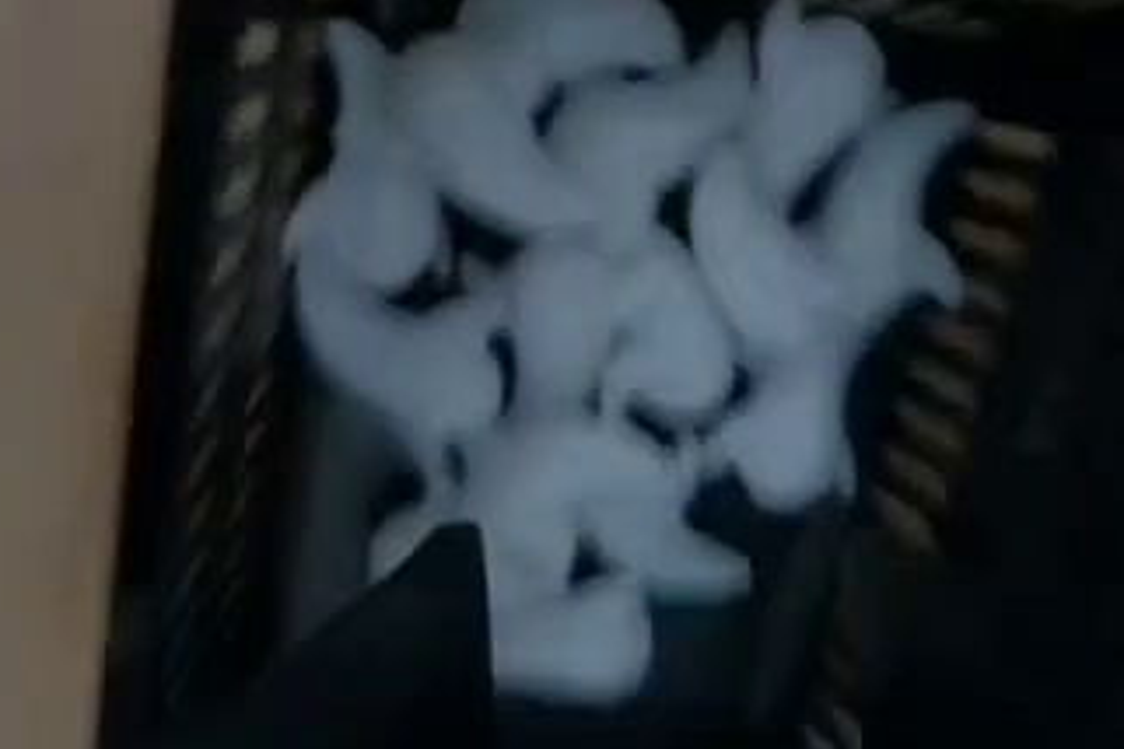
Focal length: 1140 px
Question: From where this photo was taken, how far away is the small white ghost-shaped decoration seen at x=817, y=92? (Unit: centimeters)
Answer: 14.6 centimetres.

Question: Looking at the picture, what's the actual width of the small white ghost-shaped decoration seen at x=817, y=92? (Unit: centimeters)
Answer: 1.6 centimetres.

